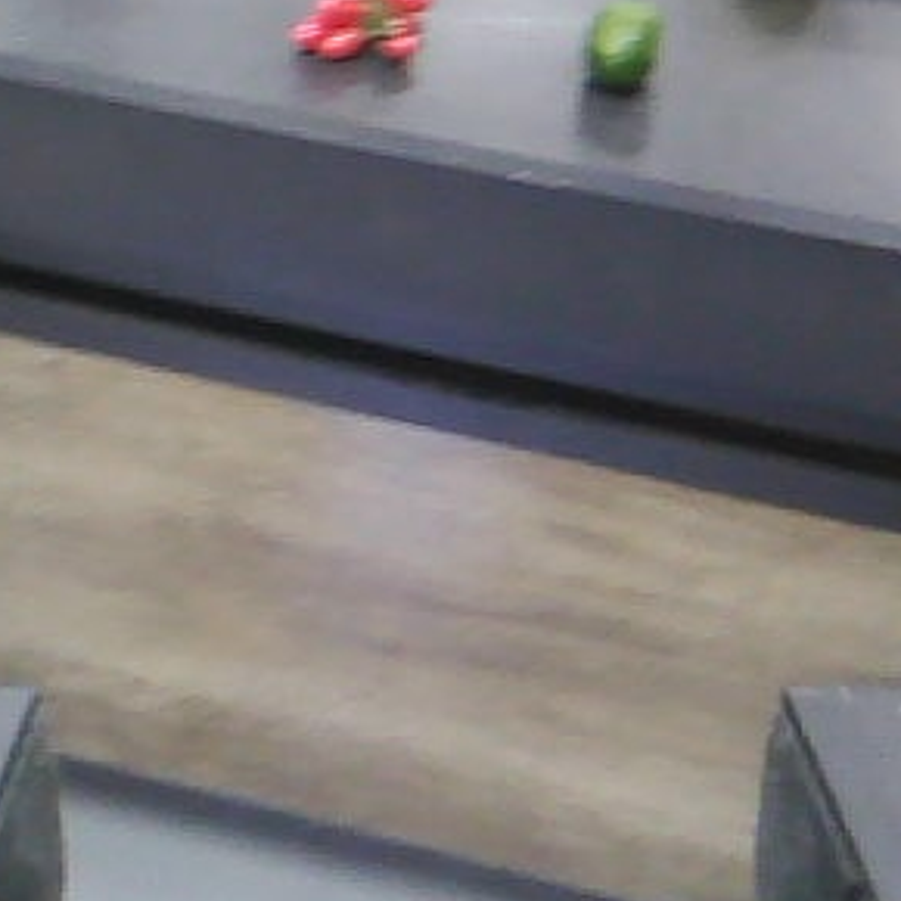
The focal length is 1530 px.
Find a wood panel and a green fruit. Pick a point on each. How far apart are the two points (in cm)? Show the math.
Wood panel: pixel (343, 563), depth ~ 104.0 cm
Green fruit: pixel (622, 48), depth ~ 100.0 cm
Offset in the image plane ~ 38.8 cm
Depth offset = 104.0 - 100.0 = 4.0 cm
Straight-line distance = sqrt(offset in the image plane**2 + depth offset**2) = sqrt(38.8**2 + 4.0**2) = 39.0 cm
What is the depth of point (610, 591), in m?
0.997
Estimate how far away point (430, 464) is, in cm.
97.5
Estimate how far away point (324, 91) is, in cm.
98.1
